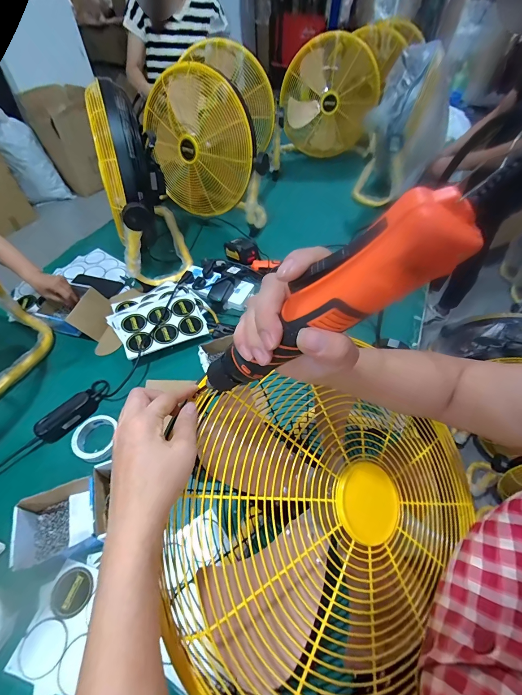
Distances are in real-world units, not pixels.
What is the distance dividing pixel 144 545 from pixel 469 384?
1.088 ft

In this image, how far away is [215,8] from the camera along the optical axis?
1.25 meters

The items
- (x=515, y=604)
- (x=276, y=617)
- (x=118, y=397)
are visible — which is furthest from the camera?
(x=118, y=397)

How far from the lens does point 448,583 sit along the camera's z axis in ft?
0.84

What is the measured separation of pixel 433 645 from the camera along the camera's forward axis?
23.0 cm

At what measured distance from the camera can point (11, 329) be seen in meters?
0.86

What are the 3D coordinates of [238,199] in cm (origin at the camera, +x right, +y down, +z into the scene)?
(-8.2, -55.0, 111.2)

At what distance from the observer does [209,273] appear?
3.084 feet

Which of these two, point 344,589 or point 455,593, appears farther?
point 344,589

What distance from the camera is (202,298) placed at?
2.932 ft

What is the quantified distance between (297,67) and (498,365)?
1.57 metres

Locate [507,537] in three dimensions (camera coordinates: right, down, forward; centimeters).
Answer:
(18.9, 14.5, 23.0)

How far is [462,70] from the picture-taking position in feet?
5.40

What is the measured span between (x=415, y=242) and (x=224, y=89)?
1058 mm

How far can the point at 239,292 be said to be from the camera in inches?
36.44

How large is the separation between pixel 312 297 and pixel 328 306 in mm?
12

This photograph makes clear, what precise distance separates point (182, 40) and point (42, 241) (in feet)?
5.33

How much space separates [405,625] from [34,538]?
60.0cm

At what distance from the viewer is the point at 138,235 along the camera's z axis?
2.668 feet

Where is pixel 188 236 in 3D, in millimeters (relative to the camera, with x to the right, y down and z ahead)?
(-304, -466, 1261)

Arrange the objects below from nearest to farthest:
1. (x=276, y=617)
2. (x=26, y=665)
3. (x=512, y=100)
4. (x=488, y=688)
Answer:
(x=488, y=688), (x=276, y=617), (x=26, y=665), (x=512, y=100)

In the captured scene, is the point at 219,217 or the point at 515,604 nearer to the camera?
the point at 515,604
